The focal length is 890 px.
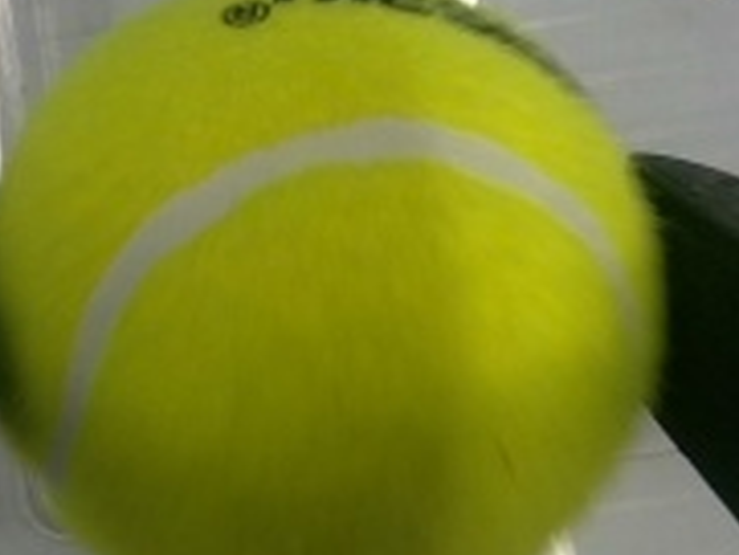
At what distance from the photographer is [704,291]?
9.1 centimetres

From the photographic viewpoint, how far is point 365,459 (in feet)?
0.231

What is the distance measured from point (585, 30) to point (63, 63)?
0.091 metres

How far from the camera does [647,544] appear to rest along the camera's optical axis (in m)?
0.157

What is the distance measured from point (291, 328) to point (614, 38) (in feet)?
0.372

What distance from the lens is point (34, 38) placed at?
5.69 inches

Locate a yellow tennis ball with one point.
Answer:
[316, 295]

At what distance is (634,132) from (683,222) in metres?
0.072

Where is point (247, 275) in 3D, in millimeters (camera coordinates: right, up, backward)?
(-10, 0, -68)

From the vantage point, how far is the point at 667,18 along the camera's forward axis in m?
0.162

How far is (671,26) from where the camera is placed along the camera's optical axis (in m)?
0.162

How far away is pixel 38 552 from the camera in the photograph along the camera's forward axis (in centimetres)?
14.5

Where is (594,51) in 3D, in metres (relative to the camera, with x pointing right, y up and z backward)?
(0.039, 0.040, -0.160)

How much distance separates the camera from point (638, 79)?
0.161 meters
